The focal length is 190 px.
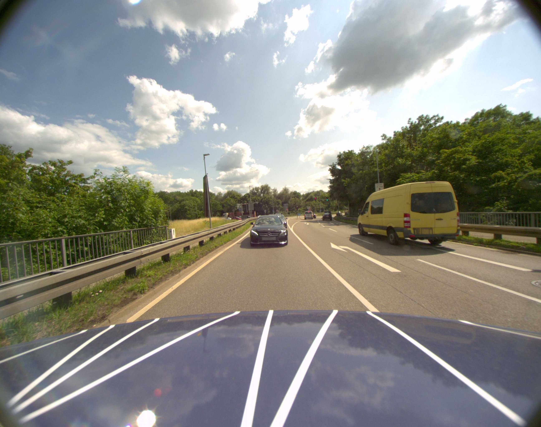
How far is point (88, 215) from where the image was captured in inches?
297

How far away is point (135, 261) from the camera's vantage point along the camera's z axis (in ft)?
12.8

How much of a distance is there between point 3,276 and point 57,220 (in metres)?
2.43

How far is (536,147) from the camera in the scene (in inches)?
528

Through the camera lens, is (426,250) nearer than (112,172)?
Yes

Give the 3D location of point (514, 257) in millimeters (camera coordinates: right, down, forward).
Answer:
(8219, 1412, 6438)

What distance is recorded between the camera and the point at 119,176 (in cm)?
851

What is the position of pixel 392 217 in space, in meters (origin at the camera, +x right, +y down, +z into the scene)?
(5.34, 0.07, 8.41)

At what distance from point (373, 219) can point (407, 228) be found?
2.92 metres

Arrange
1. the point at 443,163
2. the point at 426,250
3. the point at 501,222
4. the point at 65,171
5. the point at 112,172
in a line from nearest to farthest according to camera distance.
the point at 426,250 < the point at 112,172 < the point at 65,171 < the point at 501,222 < the point at 443,163

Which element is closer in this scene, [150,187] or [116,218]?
[116,218]

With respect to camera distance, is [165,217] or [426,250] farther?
[165,217]

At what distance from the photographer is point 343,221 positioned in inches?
1151

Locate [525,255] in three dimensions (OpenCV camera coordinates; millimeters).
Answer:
(8411, 1328, 6287)

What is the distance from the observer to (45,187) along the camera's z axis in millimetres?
8985

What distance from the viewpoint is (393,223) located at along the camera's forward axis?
8.26 metres

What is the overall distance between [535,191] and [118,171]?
2269cm

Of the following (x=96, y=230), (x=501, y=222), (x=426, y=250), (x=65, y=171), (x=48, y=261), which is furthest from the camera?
(x=501, y=222)

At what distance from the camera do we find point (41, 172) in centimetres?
965

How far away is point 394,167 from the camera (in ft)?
70.6

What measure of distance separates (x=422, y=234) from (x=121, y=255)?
1131 centimetres

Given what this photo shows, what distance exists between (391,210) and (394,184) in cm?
2191

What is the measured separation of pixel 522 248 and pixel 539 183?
7879 mm
